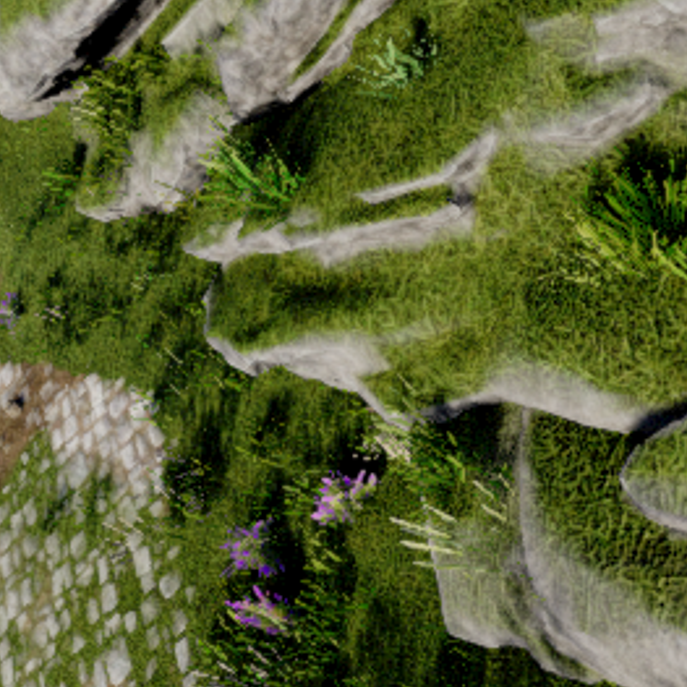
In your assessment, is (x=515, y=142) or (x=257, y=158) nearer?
(x=515, y=142)

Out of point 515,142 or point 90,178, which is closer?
point 515,142

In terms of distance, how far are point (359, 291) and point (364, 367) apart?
679mm

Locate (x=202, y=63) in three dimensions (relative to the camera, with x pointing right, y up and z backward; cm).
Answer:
(-193, 385, -1094)

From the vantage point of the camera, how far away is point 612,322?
585 cm

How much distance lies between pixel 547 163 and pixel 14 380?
10413 mm

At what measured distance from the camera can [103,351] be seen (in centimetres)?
1263

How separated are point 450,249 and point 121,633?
22.1 ft

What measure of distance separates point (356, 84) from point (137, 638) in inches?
277

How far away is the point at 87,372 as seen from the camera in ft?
41.6

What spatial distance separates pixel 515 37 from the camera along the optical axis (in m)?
6.54

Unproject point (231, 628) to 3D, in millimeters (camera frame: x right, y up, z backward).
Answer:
(-1314, -3074, -9644)

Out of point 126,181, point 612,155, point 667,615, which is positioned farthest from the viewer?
point 126,181

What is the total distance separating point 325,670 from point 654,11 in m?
6.58

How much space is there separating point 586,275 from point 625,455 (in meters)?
1.17

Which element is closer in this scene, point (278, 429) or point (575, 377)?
point (575, 377)

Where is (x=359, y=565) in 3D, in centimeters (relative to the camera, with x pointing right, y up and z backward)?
(7, -216, -893)

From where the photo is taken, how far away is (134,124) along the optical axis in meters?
12.0

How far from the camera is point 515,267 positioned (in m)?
6.48

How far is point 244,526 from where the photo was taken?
33.1 feet

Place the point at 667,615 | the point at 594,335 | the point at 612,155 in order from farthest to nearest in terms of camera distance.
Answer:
the point at 612,155 → the point at 594,335 → the point at 667,615

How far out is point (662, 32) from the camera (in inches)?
237

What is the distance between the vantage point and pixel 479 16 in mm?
6981
